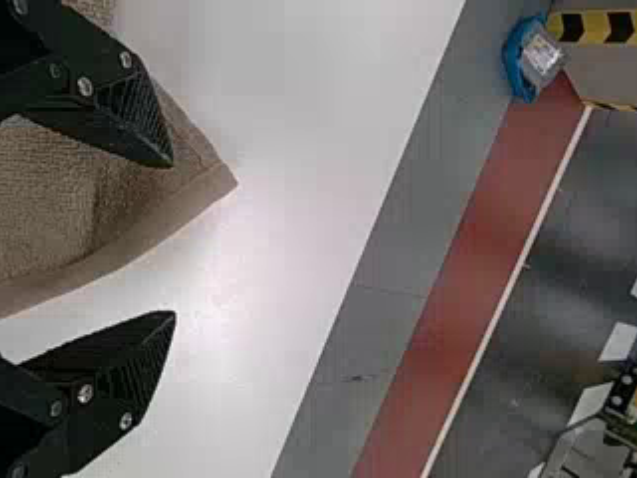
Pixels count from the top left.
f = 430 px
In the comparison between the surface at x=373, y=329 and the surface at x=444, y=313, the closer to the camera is the surface at x=373, y=329.
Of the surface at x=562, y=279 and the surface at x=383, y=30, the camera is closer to the surface at x=383, y=30.
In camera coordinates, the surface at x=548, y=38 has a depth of 1.7 m.
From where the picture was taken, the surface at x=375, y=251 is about 1.7 m away.
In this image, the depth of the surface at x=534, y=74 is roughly 1.8 m.
